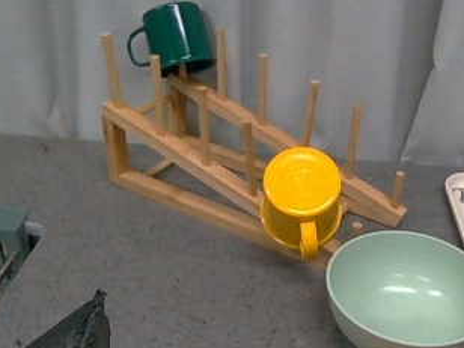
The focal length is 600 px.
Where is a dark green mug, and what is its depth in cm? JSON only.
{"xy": [177, 36], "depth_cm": 67.1}
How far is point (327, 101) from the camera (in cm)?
72.6
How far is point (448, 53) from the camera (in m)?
0.676
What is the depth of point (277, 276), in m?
0.577
